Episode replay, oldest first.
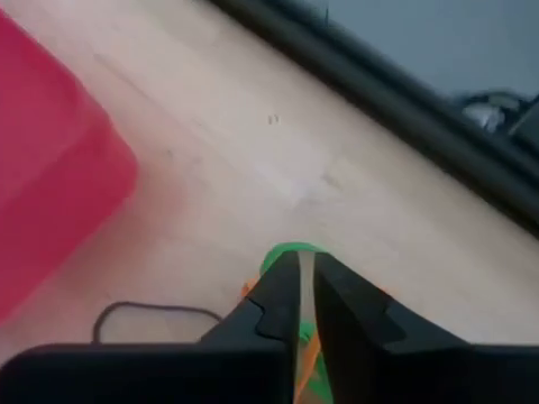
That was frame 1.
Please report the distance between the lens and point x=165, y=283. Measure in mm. 171 millimetres
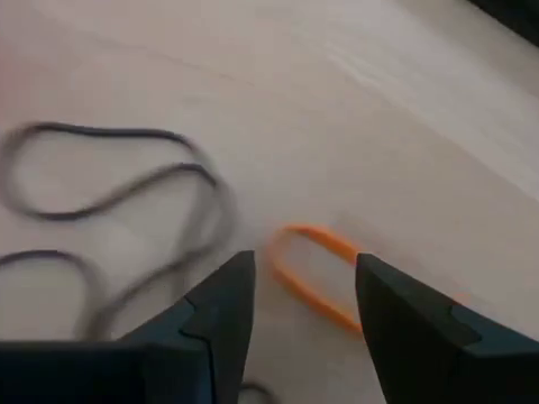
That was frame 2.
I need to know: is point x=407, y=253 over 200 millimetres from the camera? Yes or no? no
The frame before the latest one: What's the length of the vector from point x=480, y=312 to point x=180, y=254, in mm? 138 millimetres
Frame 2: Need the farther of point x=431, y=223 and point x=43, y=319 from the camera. point x=431, y=223
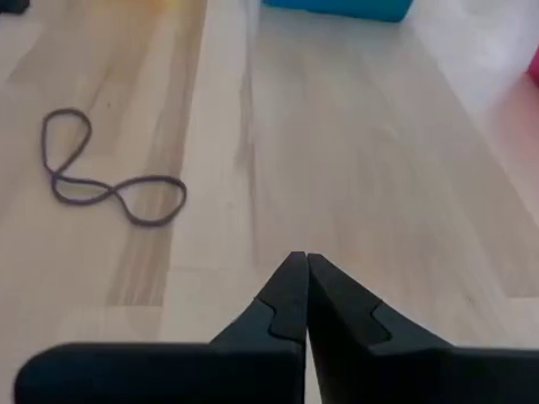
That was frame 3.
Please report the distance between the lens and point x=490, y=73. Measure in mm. 367 millimetres
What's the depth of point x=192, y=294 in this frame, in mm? 184 millimetres
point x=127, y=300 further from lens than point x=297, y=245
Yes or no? no
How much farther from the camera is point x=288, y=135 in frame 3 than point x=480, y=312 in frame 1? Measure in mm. 111 millimetres
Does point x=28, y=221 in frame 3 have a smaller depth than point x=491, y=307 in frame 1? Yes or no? no
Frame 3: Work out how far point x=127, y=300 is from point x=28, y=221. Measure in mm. 77 millimetres
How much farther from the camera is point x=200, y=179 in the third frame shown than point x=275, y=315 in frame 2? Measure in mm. 108 millimetres
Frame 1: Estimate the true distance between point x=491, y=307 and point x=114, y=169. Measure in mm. 187 millimetres
